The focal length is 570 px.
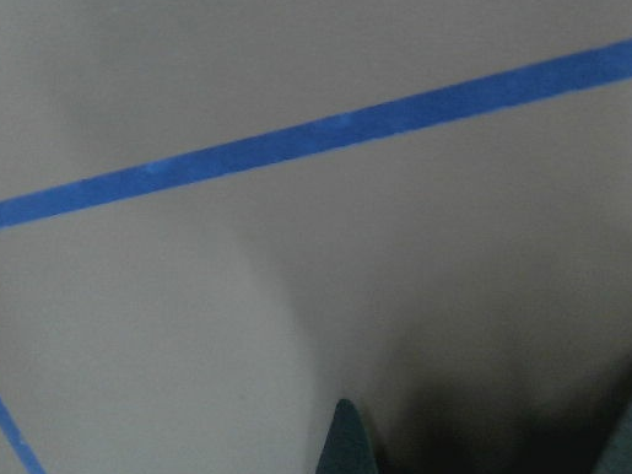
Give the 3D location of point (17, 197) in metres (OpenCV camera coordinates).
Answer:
(-0.105, -0.014, 0.203)

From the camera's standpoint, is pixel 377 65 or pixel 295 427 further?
pixel 295 427

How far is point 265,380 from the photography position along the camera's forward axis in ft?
0.691

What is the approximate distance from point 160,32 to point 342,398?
0.136 meters

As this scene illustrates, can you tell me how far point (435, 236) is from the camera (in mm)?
173

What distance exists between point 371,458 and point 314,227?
80 millimetres

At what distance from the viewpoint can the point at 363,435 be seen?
0.197 m

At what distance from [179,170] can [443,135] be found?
0.276ft

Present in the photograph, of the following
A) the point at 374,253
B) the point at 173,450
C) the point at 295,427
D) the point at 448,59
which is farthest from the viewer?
the point at 173,450

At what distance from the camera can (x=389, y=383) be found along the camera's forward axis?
198mm

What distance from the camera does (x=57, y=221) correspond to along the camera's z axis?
0.204 meters

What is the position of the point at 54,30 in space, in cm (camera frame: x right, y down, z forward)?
(-8.0, -6.3, 17.5)

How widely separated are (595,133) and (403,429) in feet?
0.393

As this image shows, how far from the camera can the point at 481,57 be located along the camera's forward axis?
0.150 meters

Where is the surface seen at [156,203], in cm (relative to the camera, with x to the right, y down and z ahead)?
(-5.3, -1.1, 19.1)

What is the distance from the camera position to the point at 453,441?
20.1 centimetres

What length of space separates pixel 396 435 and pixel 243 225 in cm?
9.5

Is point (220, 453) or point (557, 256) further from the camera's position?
point (220, 453)

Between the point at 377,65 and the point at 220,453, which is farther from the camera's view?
the point at 220,453

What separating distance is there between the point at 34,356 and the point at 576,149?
21.6 centimetres

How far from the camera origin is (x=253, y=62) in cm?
16.5

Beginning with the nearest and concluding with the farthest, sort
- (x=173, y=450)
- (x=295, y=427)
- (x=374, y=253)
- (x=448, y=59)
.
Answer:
(x=448, y=59) < (x=374, y=253) < (x=295, y=427) < (x=173, y=450)

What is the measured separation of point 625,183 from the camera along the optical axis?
0.155 m
